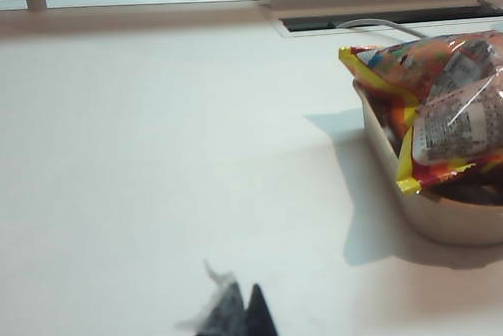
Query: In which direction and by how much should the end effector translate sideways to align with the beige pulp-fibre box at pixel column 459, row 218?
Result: Right 11.1 centimeters.
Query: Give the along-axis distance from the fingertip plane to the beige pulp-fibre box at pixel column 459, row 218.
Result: 14.6 centimeters.
